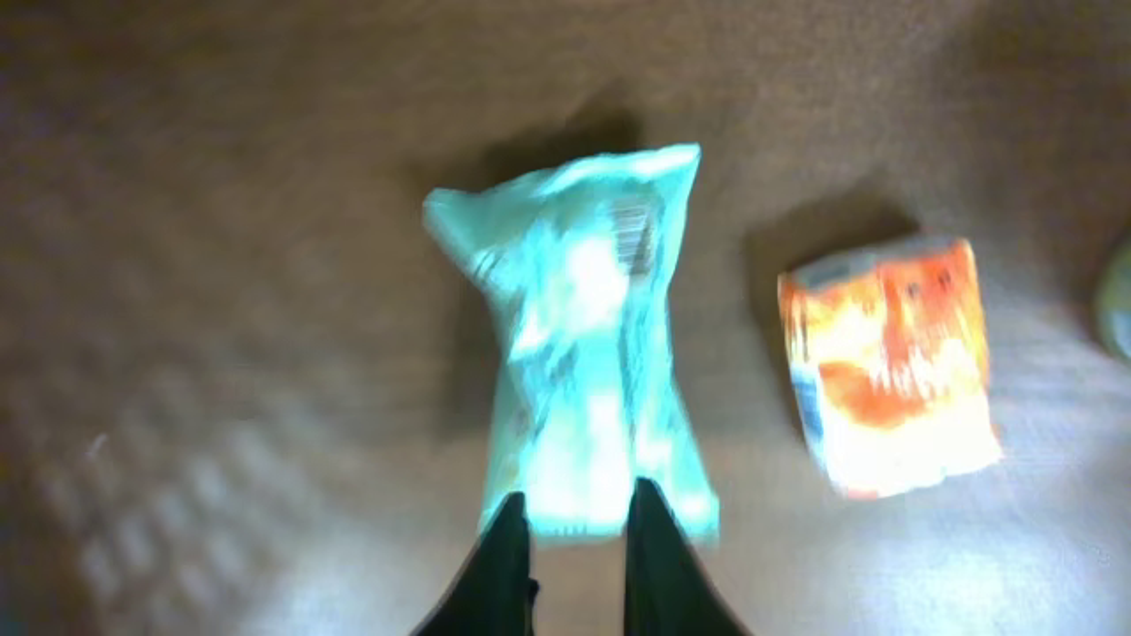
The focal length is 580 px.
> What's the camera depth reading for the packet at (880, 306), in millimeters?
171
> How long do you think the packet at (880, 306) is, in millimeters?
80
